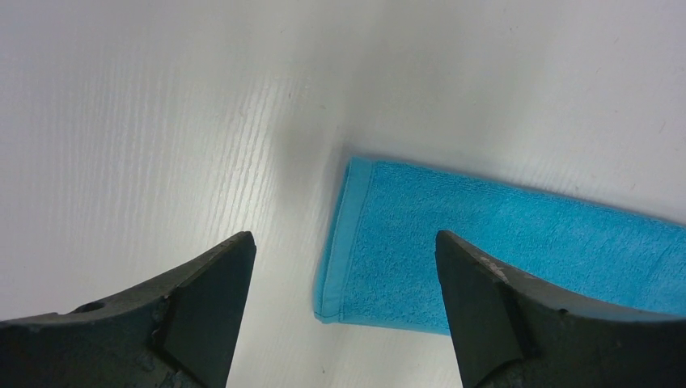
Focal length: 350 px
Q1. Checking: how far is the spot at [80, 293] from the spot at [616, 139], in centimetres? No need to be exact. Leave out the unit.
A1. 39

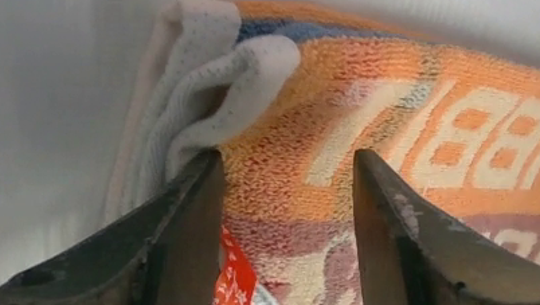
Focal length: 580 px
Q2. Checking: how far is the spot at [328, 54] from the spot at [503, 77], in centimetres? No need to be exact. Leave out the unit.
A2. 8

